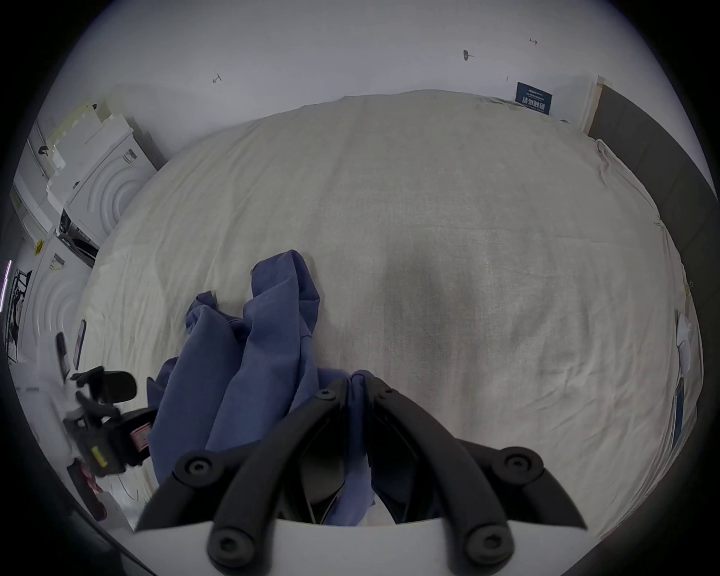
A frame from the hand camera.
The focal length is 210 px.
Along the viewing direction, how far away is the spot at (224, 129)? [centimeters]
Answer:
Close to 66.4 cm.
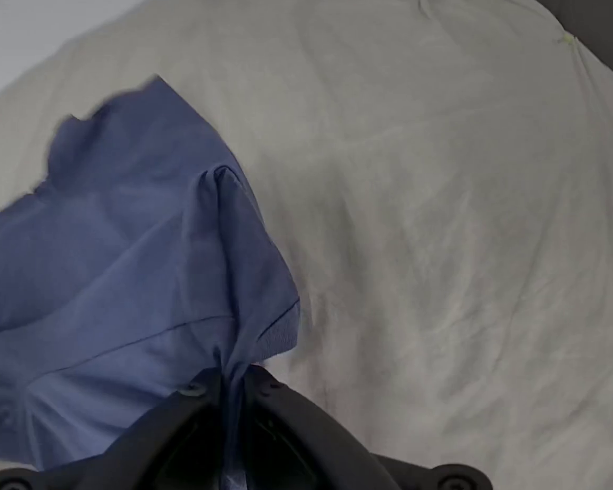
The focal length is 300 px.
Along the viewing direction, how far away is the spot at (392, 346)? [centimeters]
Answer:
Close to 17.7 cm.
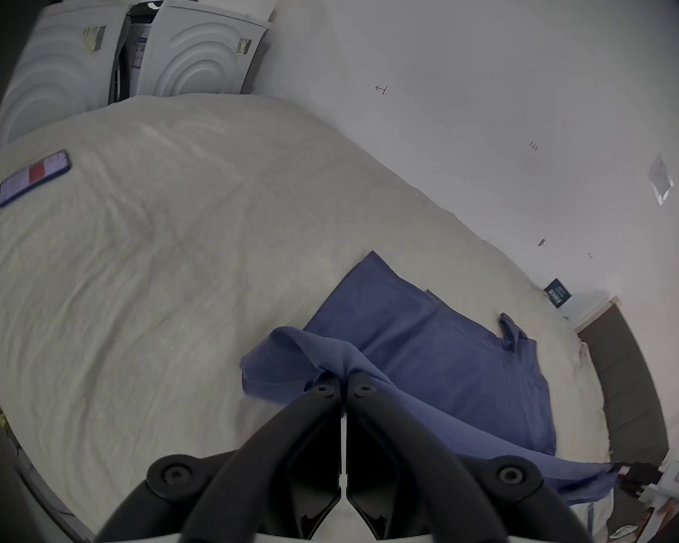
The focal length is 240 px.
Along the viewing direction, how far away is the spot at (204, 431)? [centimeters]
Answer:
Close to 16.2 cm.
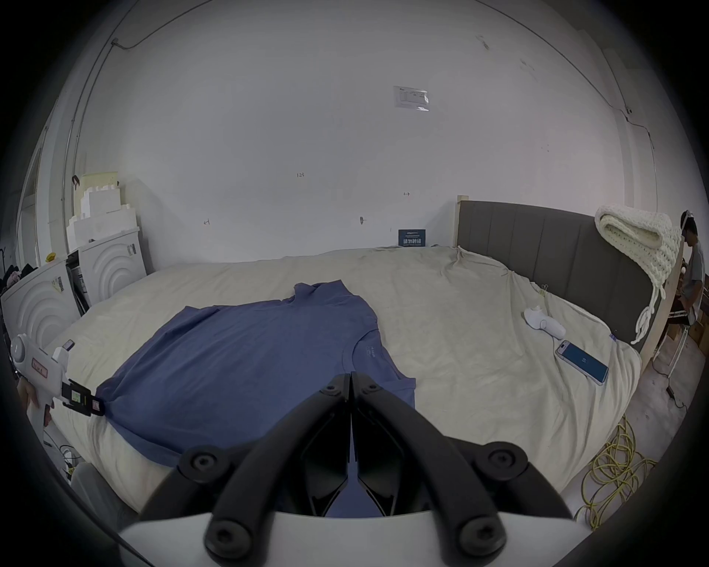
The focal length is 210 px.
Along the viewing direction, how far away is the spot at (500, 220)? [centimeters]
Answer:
Close to 74.1 cm.
